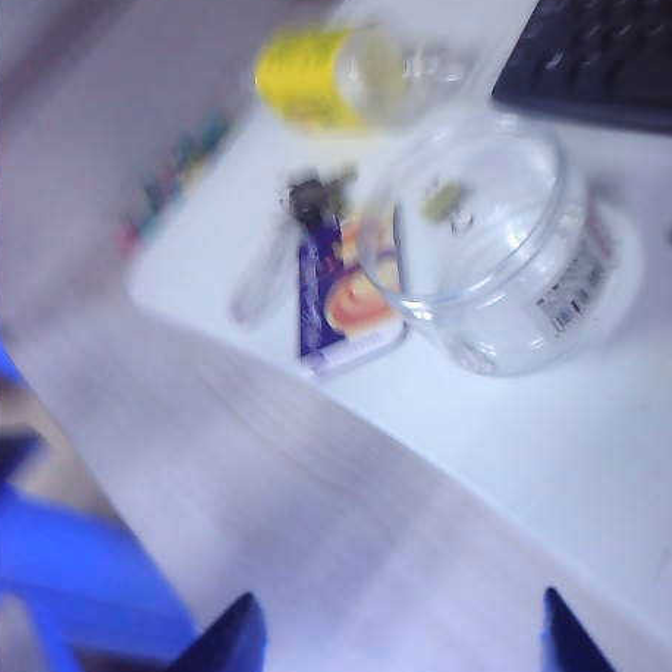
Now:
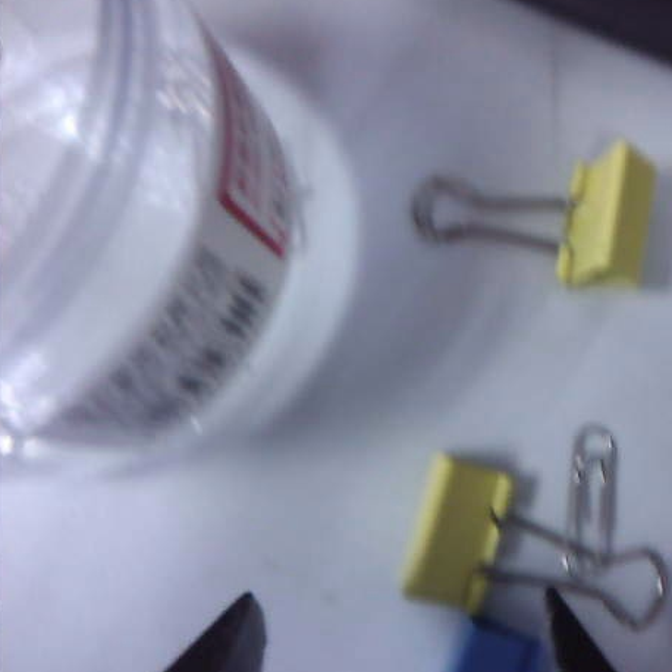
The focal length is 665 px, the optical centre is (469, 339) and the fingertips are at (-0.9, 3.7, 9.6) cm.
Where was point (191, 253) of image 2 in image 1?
[580, 241]
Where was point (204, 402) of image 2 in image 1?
[579, 317]
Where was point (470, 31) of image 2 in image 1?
out of view
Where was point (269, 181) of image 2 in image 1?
[603, 226]
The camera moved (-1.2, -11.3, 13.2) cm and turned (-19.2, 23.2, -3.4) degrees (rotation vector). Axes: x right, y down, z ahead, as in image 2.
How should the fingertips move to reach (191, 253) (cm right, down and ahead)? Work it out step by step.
In image 1: (580, 241)
Lens distortion: small
Without the rotation = (580, 241) rotated by (19.2, -23.2, 3.4) degrees = (315, -15)
Disparity in y = -15 - 253 = -268 px
Pixels from centre = -15 - 339 = -354 px
Depth = (focal length * move down - pixels from centre * move ahead) / disparity = (665 * (-11.3) - (-354) * 13.2) / (-268) = (-7514.5 - (-4672.8)) / (-268) = -2841.7 / (-268) = 10.6 cm
Right of the camera = (x - centre x) * depth / focal length = (191 - 469) * 10.6 / 665 = -4.4 cm
Down from the camera = (y - centre y) * depth / focal length = (253 - 339) * 10.6 / 665 = -1.4 cm
Offset = (right, down, depth) - fingertips = (-4.4, -1.4, 10.6) - (-0.9, 3.7, 9.6) = (-3.5, -5.1, 1.0) cm
Between the fingers? no
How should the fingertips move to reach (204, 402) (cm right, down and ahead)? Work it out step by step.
In image 1: (579, 317)
Lens distortion: small
Without the rotation = (579, 317) rotated by (19.2, -23.2, 3.4) degrees = (310, 76)
Disparity in y = 76 - 402 = -326 px
Pixels from centre = 76 - 339 = -263 px
Depth = (focal length * move down - pixels from centre * move ahead) / disparity = (665 * (-11.3) - (-263) * 13.2) / (-326) = (-7514.5 - (-3471.6)) / (-326) = -4042.9 / (-326) = 12.4 cm
Right of the camera = (x - centre x) * depth / focal length = (204 - 469) * 12.4 / 665 = -4.9 cm
Down from the camera = (y - centre y) * depth / focal length = (402 - 339) * 12.4 / 665 = 1.2 cm
Offset = (right, down, depth) - fingertips = (-4.9, 1.2, 12.4) - (-0.9, 3.7, 9.6) = (-4.0, -2.5, 2.8) cm
Between the fingers? no
